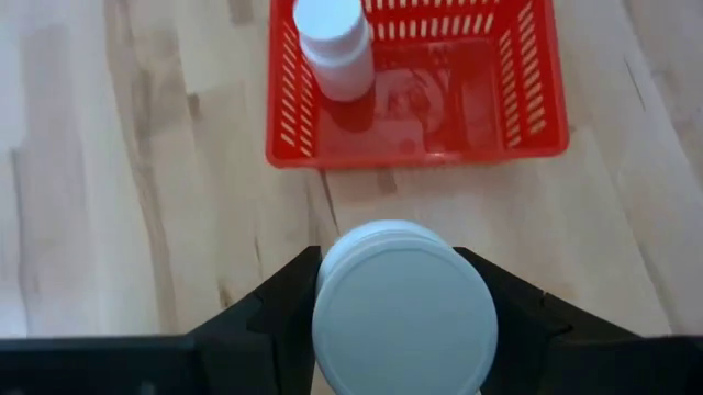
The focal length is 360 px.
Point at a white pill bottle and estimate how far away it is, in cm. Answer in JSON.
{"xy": [406, 319], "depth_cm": 7.4}
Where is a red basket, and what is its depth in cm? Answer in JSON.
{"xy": [462, 104], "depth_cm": 26.4}
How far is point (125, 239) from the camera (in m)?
0.28
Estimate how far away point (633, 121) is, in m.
0.25
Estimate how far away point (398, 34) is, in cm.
26.2
